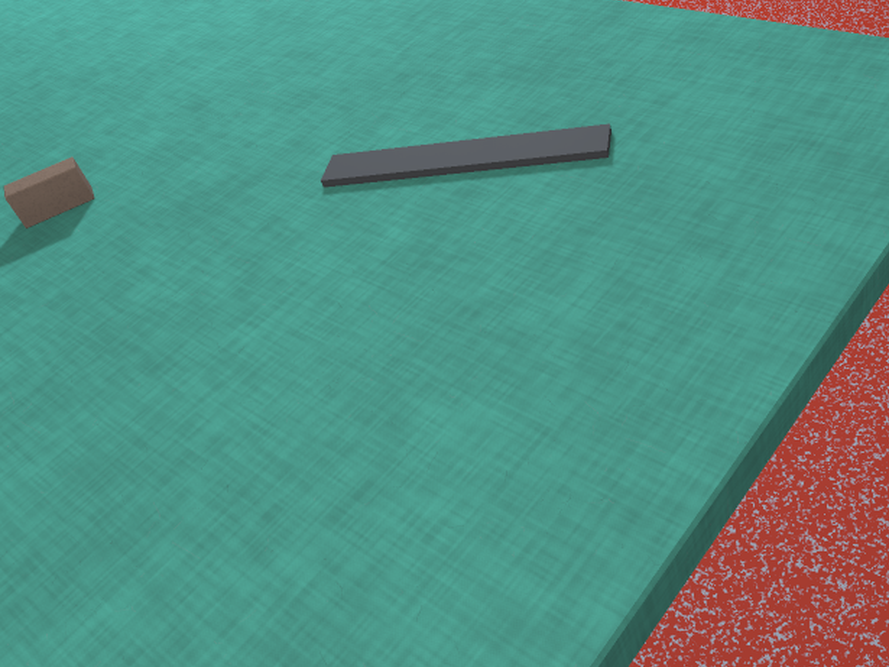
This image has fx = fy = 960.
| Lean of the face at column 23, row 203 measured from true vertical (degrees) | 0 |
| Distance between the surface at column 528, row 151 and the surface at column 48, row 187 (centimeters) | 36.8 |
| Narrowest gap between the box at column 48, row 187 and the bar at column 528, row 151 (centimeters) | 19.7 |
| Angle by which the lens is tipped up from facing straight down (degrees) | 48 |
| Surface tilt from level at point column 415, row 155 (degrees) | 0 |
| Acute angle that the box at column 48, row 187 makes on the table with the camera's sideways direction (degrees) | 23 |
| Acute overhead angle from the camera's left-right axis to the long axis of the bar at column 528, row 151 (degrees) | 11 |
